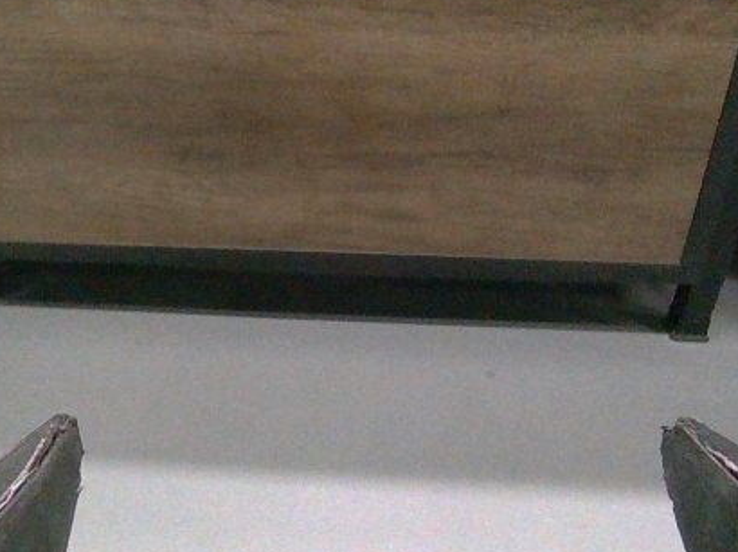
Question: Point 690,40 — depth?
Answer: 851 millimetres

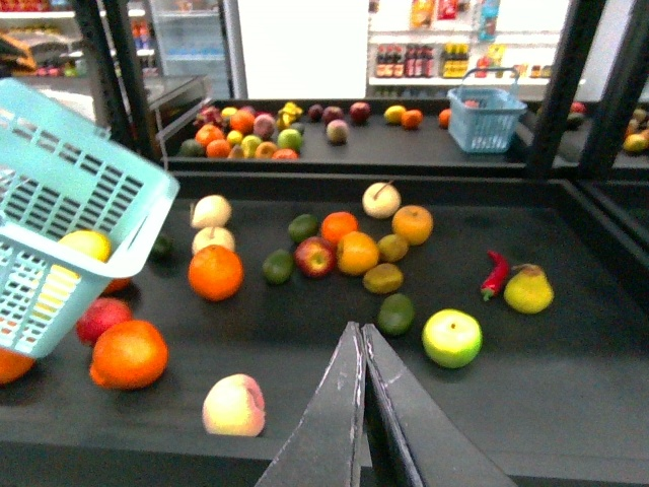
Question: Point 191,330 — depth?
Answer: 675 millimetres

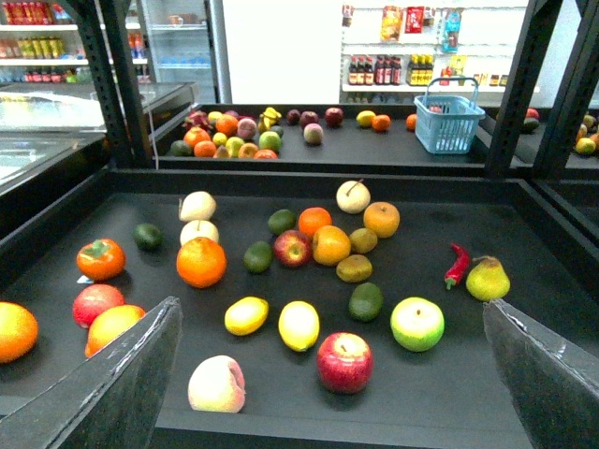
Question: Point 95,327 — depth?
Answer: 556 millimetres

